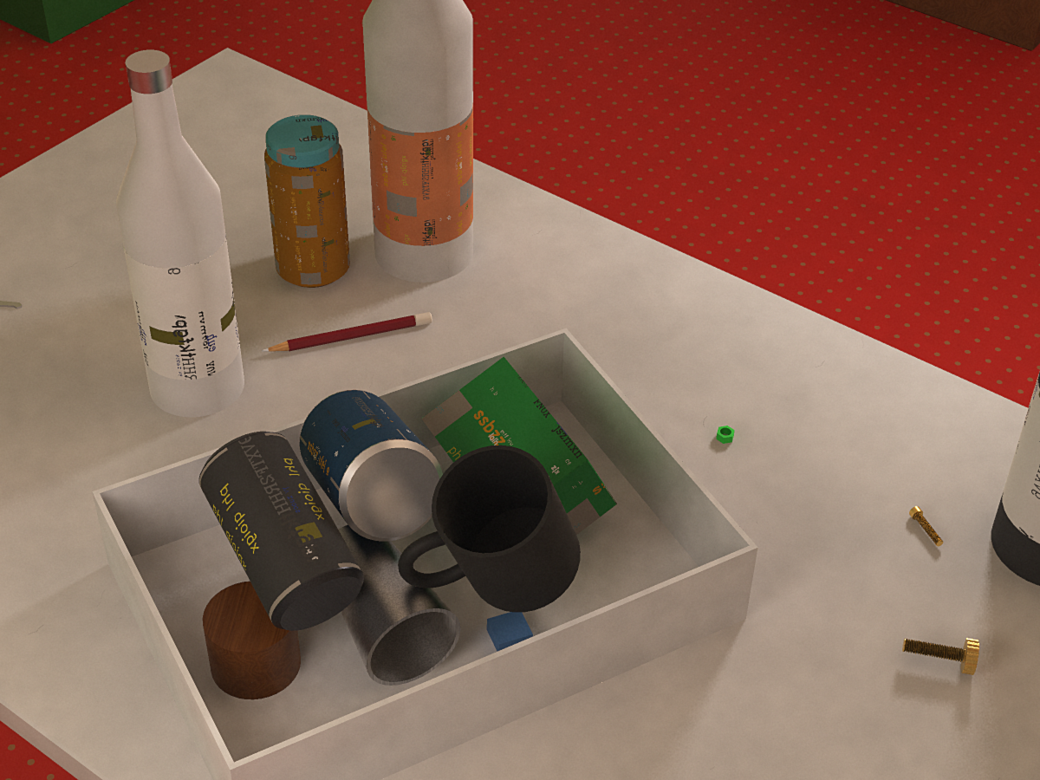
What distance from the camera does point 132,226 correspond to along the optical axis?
3.922 feet

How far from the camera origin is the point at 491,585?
1071 millimetres

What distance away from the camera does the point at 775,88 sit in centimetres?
287.8

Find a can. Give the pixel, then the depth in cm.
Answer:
[280, 530], 105.9 cm

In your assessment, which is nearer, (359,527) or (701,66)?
(359,527)

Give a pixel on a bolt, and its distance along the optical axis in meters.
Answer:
(947,652), 1.131 meters

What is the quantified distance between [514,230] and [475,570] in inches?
20.37

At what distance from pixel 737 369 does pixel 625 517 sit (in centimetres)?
20.0

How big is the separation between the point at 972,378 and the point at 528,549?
1.439m

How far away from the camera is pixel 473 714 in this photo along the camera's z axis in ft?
3.516

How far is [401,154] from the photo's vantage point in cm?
135.8

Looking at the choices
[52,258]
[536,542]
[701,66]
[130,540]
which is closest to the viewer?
[536,542]

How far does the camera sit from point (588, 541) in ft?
3.995

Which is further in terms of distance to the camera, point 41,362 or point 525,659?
point 41,362

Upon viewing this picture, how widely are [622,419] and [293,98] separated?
0.610m

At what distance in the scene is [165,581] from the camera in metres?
1.181

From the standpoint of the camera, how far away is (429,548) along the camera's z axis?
1.059 metres

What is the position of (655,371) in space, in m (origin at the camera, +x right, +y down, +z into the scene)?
(0.112, -0.015, 1.363)

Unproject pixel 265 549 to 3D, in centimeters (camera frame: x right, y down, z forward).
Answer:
(-16.3, 10.2, 105.7)
